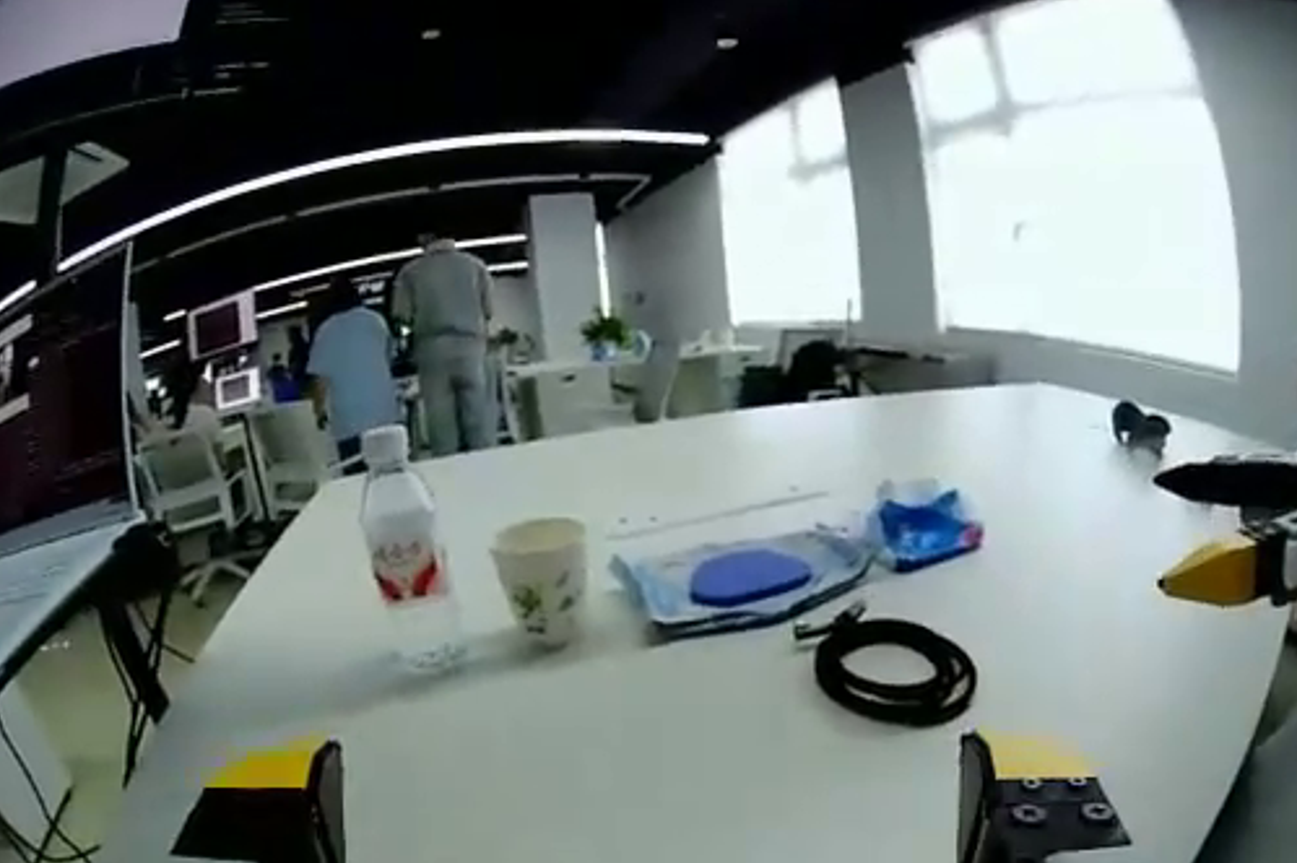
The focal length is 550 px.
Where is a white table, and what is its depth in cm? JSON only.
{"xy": [609, 781], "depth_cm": 26.9}
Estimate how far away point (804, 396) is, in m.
2.742
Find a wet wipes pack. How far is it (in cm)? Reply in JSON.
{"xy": [749, 575], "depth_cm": 46.0}
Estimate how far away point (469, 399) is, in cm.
260.0
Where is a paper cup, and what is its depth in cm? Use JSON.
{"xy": [539, 580], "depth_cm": 37.6}
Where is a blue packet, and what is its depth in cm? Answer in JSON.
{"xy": [926, 523], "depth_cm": 50.6}
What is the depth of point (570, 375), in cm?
325.4
